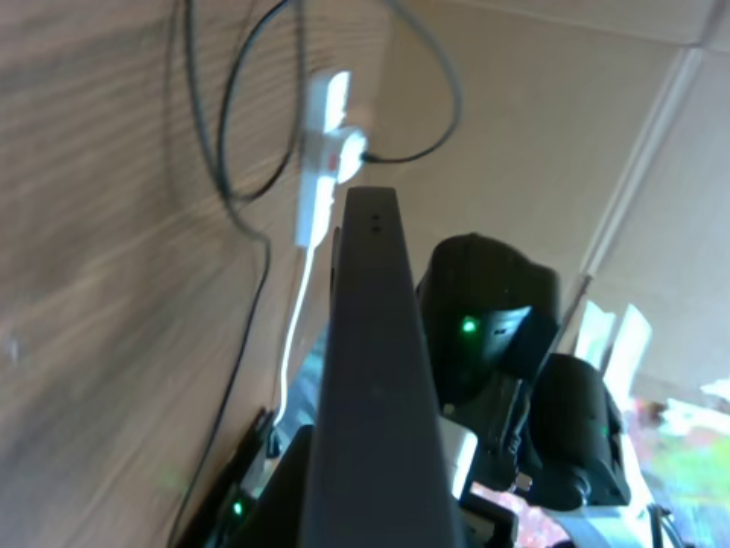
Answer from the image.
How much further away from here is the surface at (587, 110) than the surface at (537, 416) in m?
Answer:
It's 0.505 metres farther away.
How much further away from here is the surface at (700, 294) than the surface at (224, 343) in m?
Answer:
It's 0.413 metres farther away.
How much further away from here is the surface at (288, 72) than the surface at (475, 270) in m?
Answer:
It's 0.187 metres farther away.
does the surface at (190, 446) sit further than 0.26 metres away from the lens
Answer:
yes
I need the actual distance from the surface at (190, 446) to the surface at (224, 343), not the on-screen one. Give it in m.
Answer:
I'd say 0.101 metres.
